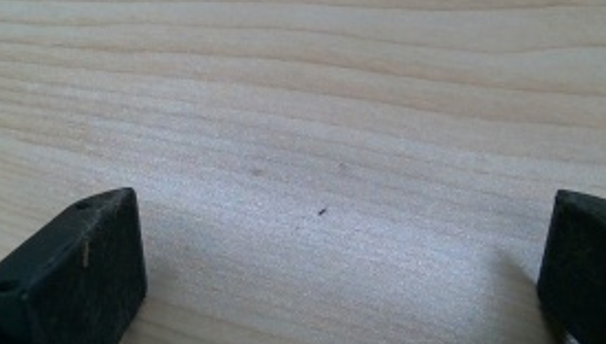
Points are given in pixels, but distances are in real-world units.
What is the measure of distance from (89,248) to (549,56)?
12.3 cm

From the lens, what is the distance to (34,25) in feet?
0.44

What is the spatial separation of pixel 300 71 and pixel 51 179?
0.07 m

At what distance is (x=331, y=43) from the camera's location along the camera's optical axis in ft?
0.43

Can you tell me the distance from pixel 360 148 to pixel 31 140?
8.0cm

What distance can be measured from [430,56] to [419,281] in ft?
0.21

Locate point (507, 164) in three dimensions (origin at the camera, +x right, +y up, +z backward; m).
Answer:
(0.049, 0.002, -0.114)

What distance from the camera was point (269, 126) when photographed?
4.67 inches

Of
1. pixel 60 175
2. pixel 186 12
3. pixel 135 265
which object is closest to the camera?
pixel 135 265

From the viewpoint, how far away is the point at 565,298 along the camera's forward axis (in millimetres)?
84

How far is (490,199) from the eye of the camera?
0.358ft

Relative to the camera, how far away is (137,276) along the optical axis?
0.09 metres

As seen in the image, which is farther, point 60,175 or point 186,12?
point 186,12

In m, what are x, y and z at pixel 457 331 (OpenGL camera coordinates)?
(0.031, -0.032, -0.094)

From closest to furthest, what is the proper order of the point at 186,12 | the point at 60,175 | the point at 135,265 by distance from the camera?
the point at 135,265 → the point at 60,175 → the point at 186,12

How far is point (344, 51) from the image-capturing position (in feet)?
0.43

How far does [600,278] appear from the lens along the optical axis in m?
0.07

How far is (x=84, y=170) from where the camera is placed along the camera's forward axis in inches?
4.42

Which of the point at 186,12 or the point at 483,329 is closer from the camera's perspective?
the point at 483,329

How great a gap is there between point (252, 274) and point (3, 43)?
97mm

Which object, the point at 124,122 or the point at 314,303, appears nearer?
the point at 314,303

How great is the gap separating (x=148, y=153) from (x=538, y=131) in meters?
0.10

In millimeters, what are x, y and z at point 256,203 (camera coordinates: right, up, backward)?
(-10, -7, -108)
